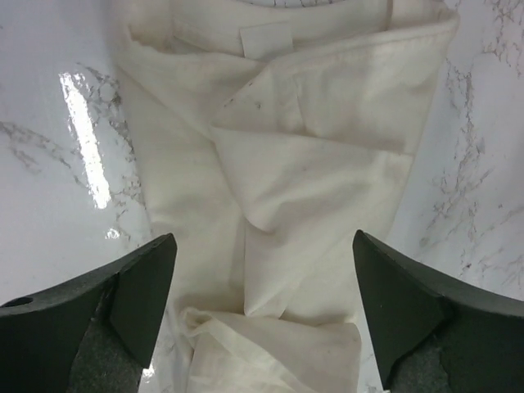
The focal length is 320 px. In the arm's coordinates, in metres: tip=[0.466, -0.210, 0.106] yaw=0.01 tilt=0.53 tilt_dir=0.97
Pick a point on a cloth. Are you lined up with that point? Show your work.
Cloth: pixel (273, 155)
Going straight down, the gripper lands at: (233, 187)
Offset right in the image ≈ 0.025 m
Offset up in the image ≈ 0.020 m
Image right, in the arm's axes = (cos(yaw), sin(yaw)) = (cos(0.01), sin(0.01)) = (1.000, 0.010)
Image up, in the arm's axes = (-sin(yaw), cos(yaw)) = (-0.010, 1.000)
Move = offset right × image right + offset up × image up = 0.025 × (1.000, 0.010) + 0.020 × (-0.010, 1.000) = (0.025, 0.020) m
New position = tip + move = (0.466, -0.210) + (0.025, 0.020) = (0.491, -0.190) m
Distance to move = √(0.025² + 0.020²) = 0.032 m
Lined up (within 0.02 m)? 0.032 ≥ 0.02, so no
